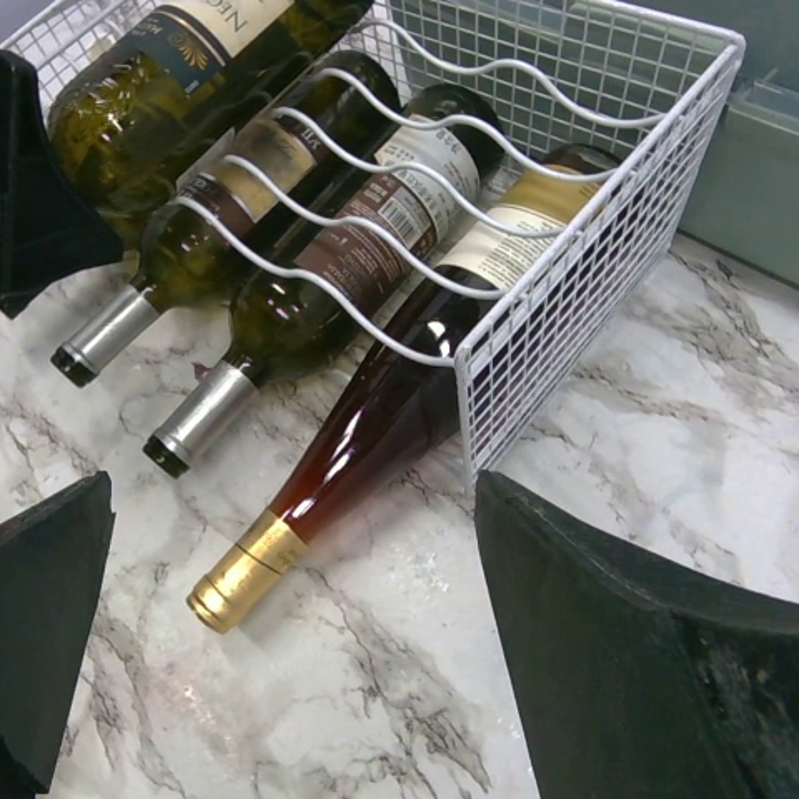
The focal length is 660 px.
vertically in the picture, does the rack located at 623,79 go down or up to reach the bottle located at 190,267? down
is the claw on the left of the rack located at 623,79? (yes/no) yes
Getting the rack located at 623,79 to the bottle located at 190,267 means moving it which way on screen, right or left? left
